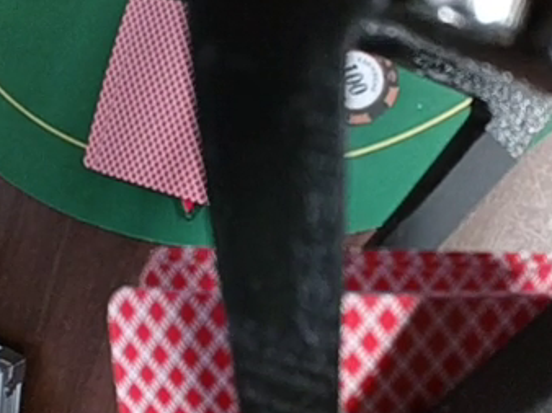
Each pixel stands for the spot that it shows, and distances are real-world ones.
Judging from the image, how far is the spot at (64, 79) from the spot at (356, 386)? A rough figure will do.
~0.26 m
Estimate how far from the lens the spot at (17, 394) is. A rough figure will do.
~0.27 m
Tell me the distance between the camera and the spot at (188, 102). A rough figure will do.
~0.25 m
